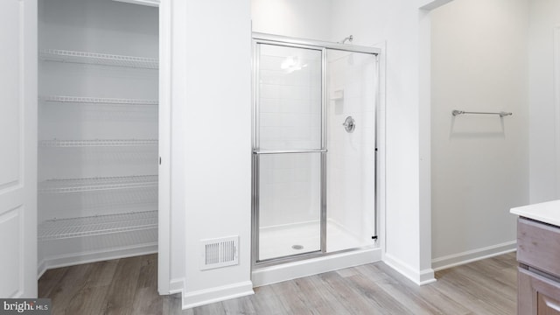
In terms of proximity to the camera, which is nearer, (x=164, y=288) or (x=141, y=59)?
(x=164, y=288)

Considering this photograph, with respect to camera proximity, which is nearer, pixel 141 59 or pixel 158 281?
pixel 158 281

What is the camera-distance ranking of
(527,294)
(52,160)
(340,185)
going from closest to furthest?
(527,294) → (52,160) → (340,185)

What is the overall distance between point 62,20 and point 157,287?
2.43 meters

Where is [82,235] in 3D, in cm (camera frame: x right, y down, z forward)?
(-173, 69, 253)

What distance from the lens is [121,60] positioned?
2.69 m

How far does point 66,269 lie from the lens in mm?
2494

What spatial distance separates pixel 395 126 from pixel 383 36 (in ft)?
2.80

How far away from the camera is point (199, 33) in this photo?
76.2 inches

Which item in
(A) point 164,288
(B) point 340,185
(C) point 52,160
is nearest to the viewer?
(A) point 164,288

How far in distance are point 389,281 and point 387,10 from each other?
91.3 inches

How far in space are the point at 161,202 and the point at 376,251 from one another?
6.27 ft

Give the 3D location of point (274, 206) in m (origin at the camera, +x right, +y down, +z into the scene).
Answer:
(-0.06, 0.53, 3.11)

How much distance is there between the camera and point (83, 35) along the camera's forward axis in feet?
8.55

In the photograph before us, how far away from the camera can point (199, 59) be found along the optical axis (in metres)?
1.94

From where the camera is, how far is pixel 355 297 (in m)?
2.04

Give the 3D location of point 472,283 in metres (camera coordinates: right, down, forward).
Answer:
(1.51, 0.98, 2.25)

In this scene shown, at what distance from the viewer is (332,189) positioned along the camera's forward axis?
10.9ft

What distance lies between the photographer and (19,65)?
1.59 m

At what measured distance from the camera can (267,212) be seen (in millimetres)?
3094

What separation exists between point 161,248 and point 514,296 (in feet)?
8.43

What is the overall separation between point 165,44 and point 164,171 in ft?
3.00

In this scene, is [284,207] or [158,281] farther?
[284,207]
